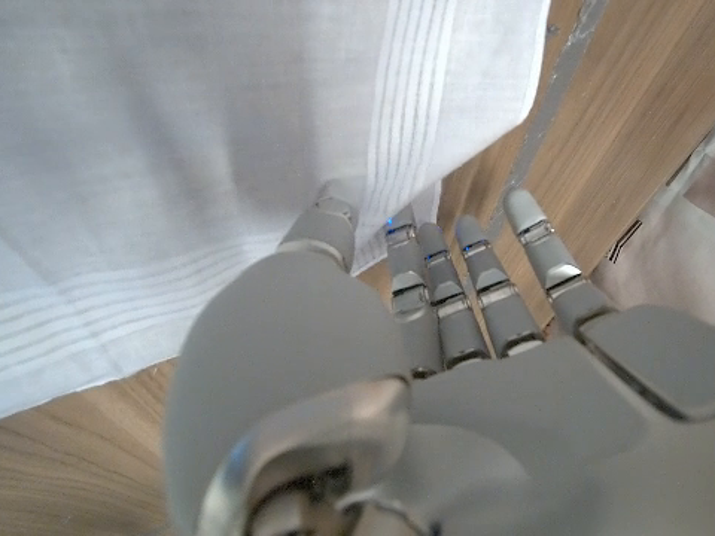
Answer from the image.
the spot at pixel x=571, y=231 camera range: 22cm
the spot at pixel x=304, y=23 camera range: 9cm
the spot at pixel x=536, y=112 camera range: 14cm
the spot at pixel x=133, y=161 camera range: 10cm
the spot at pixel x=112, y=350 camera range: 13cm
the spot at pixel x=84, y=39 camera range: 8cm
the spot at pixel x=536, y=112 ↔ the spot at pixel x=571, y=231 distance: 12cm
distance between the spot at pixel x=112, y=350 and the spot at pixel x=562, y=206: 24cm
